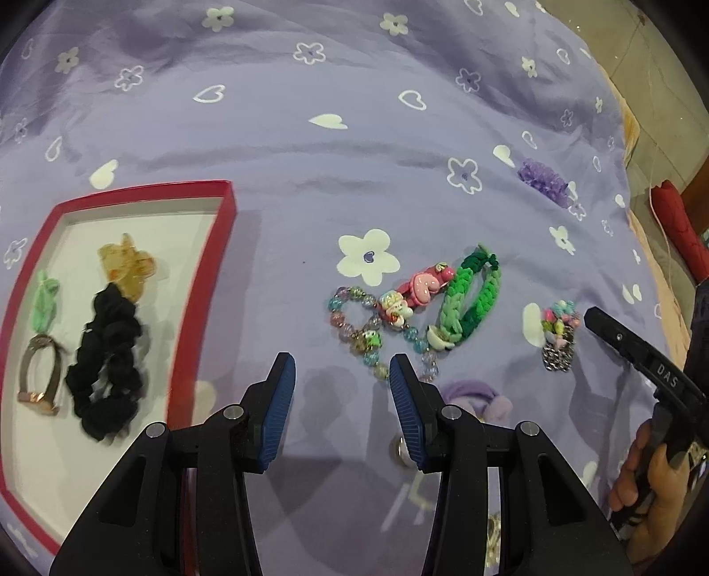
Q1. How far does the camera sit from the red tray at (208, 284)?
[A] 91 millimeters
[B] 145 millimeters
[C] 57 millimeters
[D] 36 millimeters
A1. B

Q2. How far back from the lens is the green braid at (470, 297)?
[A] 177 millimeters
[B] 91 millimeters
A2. A

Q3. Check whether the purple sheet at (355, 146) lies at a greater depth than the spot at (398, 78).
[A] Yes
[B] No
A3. B

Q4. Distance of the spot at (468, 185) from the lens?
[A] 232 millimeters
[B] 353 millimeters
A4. A

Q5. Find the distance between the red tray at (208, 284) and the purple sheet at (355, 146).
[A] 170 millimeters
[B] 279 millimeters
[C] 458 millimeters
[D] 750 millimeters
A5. A

